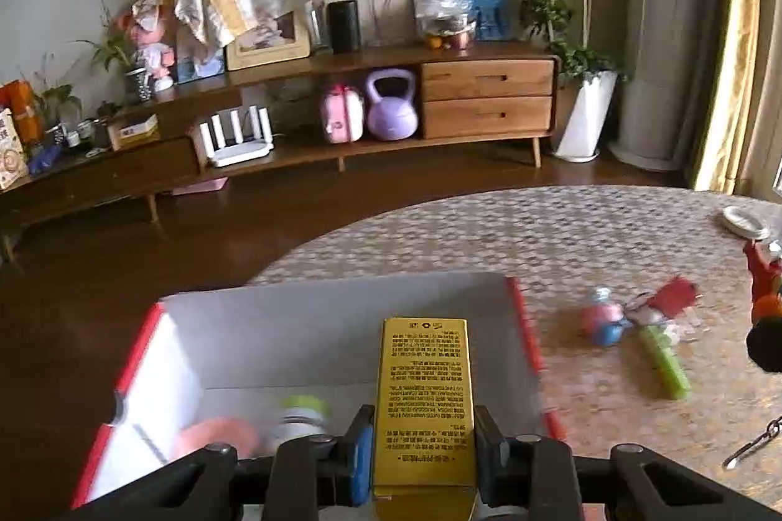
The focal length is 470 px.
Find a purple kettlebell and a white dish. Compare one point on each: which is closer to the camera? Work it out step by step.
Purple kettlebell: pixel (392, 106), depth ~ 154.5 cm
White dish: pixel (744, 224), depth ~ 57.0 cm
Compare the depths: 57.0 < 154.5
Closer: white dish
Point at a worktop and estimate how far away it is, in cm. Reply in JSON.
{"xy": [645, 239], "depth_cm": 55.5}
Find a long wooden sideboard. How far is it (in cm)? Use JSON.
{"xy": [483, 90], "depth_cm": 154.2}
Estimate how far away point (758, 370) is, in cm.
38.0
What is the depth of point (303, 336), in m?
0.36
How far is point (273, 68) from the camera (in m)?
1.50
